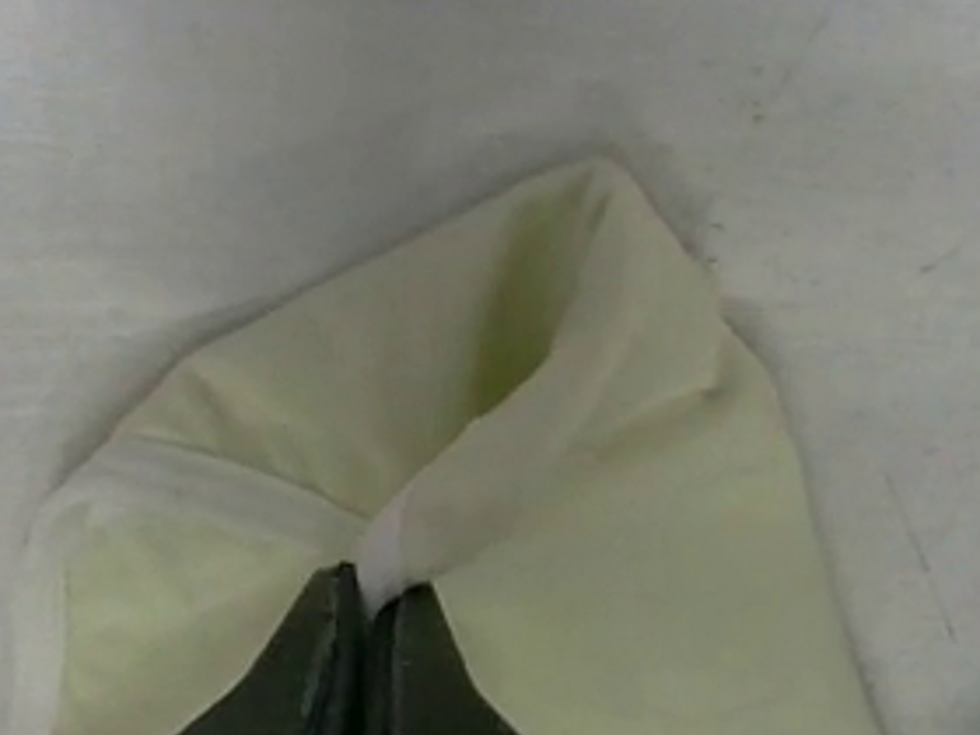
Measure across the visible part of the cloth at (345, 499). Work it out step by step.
Actual span ≈ 10.2 cm
Edges: (62, 487), (810, 520)
Span in pixels = √((810 − 62)² + (520 − 487)²) = 749 px
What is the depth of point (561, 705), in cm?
21.5
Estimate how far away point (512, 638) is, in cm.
20.3
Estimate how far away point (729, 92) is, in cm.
15.1
